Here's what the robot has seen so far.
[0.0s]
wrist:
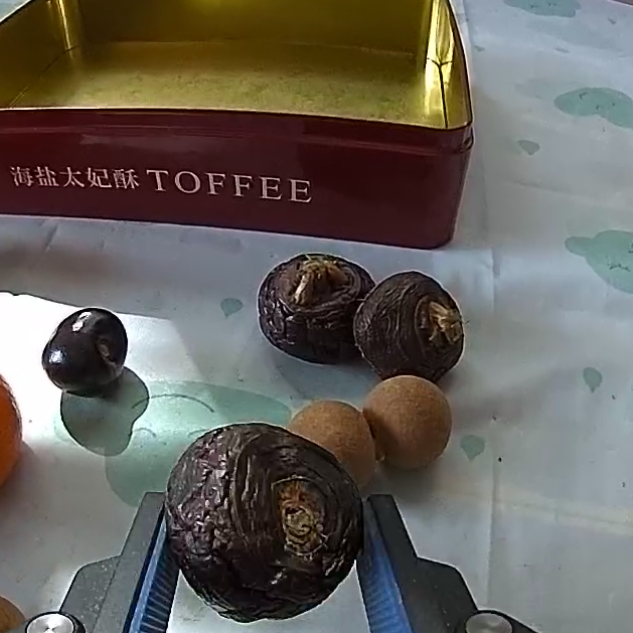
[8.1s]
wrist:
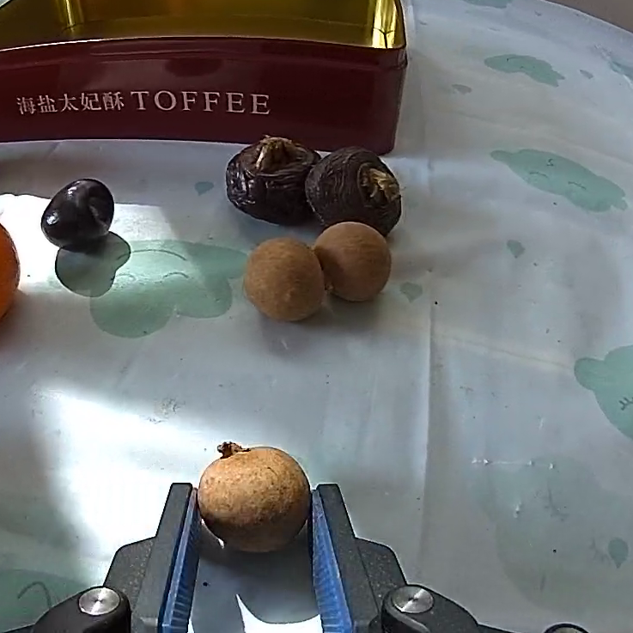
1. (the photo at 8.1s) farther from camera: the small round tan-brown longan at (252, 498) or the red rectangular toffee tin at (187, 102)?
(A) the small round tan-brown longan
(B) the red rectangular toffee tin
B
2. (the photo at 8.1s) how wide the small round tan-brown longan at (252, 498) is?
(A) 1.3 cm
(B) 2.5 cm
B
